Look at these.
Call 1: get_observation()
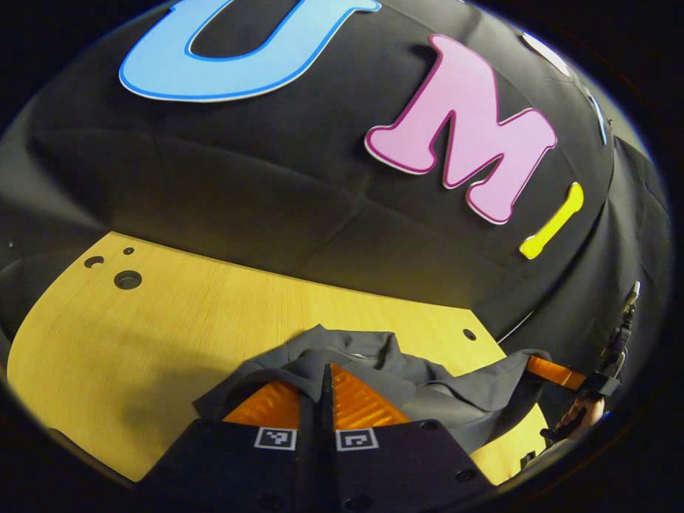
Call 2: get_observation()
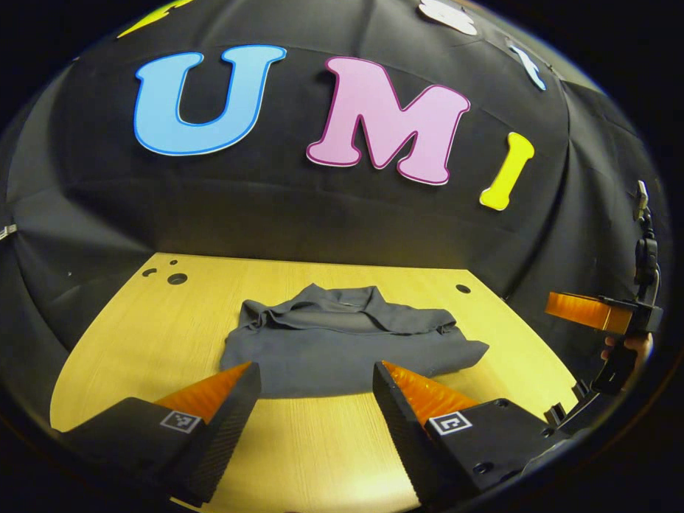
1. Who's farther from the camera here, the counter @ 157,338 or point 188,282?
point 188,282
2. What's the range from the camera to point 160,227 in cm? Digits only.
48.6
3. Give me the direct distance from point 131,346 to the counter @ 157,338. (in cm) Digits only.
5.9
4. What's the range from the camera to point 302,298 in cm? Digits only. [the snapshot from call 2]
50.4
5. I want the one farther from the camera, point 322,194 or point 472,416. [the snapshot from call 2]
point 322,194
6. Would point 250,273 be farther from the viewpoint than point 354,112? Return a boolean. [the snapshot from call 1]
true
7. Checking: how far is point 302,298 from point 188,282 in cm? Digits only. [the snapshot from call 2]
28.8
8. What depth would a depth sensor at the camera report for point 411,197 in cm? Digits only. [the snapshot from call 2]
56.0
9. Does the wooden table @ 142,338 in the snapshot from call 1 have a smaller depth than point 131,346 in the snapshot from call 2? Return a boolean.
true
